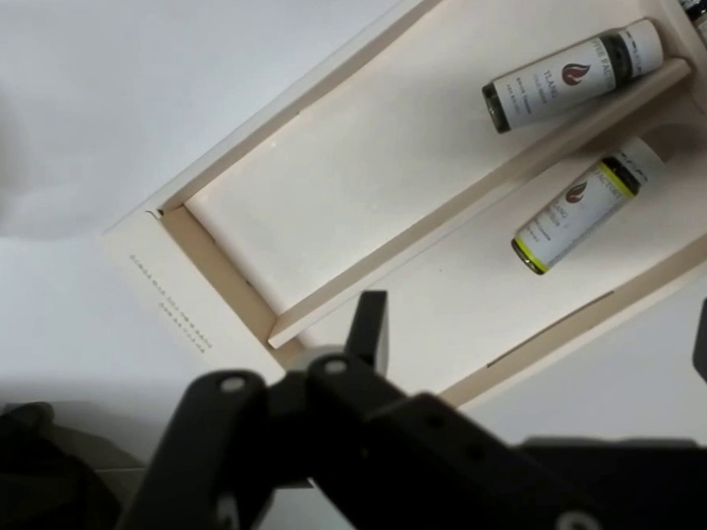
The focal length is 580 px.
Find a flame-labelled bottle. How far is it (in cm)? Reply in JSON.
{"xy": [597, 64], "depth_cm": 24.7}
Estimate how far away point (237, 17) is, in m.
0.28
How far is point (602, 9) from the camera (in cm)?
26.2
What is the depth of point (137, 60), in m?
0.29
